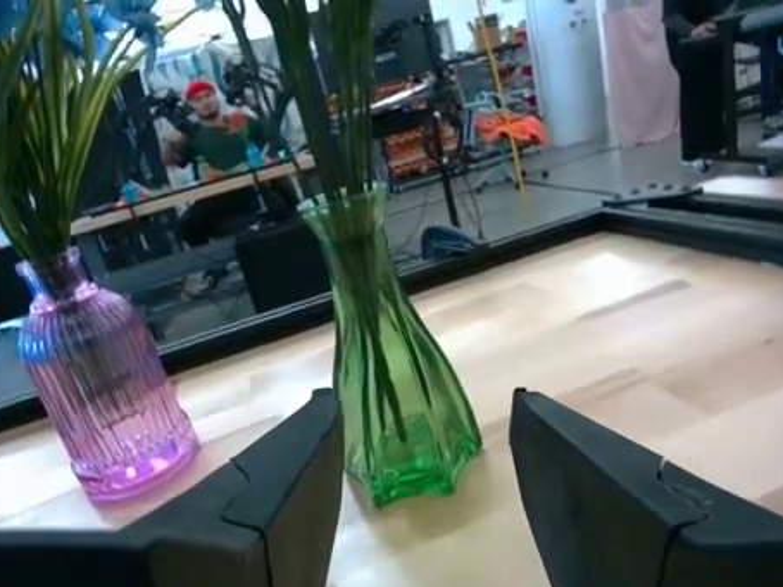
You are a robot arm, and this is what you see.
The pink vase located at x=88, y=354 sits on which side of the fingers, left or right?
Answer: left
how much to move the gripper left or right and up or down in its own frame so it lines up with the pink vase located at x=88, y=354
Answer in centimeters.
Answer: left by 15.3 cm; down by 5.6 cm
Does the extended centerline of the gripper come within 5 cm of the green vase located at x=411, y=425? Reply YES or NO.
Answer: NO
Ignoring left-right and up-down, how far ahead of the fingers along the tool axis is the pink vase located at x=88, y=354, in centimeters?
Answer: roughly 15.3 cm
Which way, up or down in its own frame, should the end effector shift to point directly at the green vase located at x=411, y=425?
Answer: down
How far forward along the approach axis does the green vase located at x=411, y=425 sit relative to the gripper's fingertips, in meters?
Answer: roughly 0.109 m
